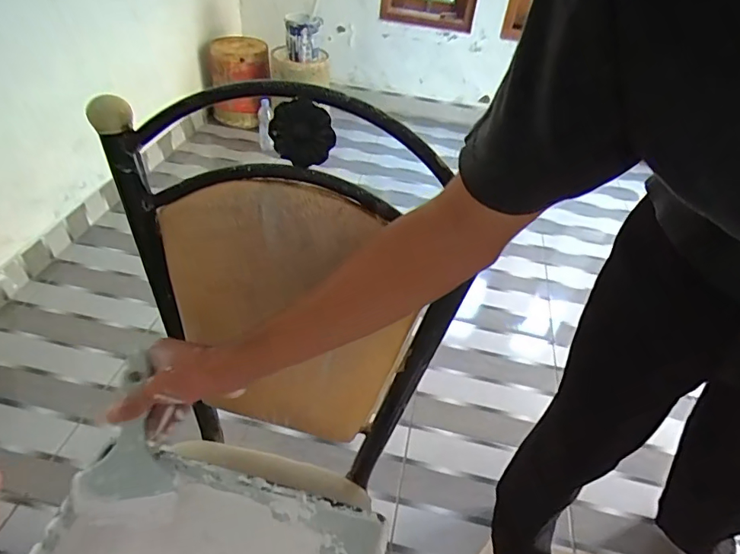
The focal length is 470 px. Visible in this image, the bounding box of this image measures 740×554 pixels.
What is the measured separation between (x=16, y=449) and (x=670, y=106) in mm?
1508

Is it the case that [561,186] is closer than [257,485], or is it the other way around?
[561,186]

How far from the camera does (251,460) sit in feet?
2.208

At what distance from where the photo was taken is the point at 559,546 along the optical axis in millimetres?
1115

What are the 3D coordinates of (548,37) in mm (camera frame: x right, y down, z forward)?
(94, -125, 248)

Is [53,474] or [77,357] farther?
[77,357]

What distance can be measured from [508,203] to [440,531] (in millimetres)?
1012

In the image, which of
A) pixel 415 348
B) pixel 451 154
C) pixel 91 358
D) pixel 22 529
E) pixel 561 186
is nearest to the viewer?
pixel 561 186

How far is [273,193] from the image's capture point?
0.490 meters

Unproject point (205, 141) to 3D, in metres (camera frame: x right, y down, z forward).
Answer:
(-0.856, -0.705, 2.470)

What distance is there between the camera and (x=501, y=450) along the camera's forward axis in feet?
4.171

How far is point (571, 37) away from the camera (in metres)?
0.235

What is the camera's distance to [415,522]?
1116mm

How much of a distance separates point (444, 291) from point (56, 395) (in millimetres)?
1331

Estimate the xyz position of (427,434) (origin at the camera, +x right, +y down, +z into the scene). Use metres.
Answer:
(0.155, 0.425, 1.280)

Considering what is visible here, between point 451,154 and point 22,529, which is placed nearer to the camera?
point 22,529

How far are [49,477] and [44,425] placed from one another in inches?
6.76

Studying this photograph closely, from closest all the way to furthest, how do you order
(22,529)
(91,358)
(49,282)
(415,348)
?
(415,348), (22,529), (91,358), (49,282)

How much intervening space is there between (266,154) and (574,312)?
5.715 feet

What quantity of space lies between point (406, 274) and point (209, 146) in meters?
2.317

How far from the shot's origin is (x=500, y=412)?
137.3cm

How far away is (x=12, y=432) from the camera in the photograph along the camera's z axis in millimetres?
1220

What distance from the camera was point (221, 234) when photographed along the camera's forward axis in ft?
1.590
